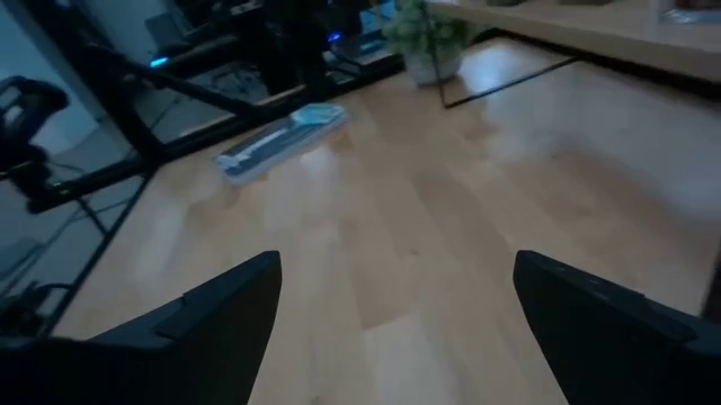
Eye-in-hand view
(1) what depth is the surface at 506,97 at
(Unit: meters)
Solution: about 0.494 meters
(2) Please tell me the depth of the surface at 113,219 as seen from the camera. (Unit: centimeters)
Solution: about 59.2 centimeters
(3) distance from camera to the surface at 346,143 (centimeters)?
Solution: about 53.5 centimeters
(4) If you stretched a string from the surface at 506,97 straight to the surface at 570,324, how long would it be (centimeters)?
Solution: about 47.1 centimeters
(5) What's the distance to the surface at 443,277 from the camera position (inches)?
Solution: about 11.2 inches
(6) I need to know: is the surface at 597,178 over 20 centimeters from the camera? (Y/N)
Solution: Y
